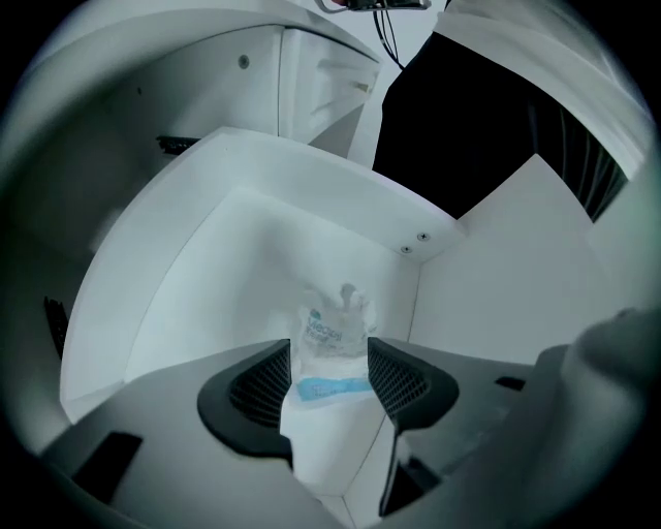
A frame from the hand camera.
Q: When you look at this picture and think about how far things are from the camera, which would you say is nearer, the spot at x=254, y=318 or the spot at x=300, y=259?
A: The spot at x=254, y=318.
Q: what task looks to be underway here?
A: Picking or placing a packet in a drawer
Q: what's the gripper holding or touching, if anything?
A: Seems to be a clear plastic packet with blue print
Q: In the actual world, the open white drawer at pixel x=208, y=270 is how far from the spot at x=350, y=134?
A: 97.6 centimetres.
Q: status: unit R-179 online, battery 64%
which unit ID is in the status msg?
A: R-179
Q: how far away is the blue label strip at pixel x=331, y=389 from the camera in this shot
A: 12.5 centimetres.
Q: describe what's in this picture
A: A fisheye view of two black-padded gripper fingers over an open white drawer, with a clear plastic packet with blue print between them.
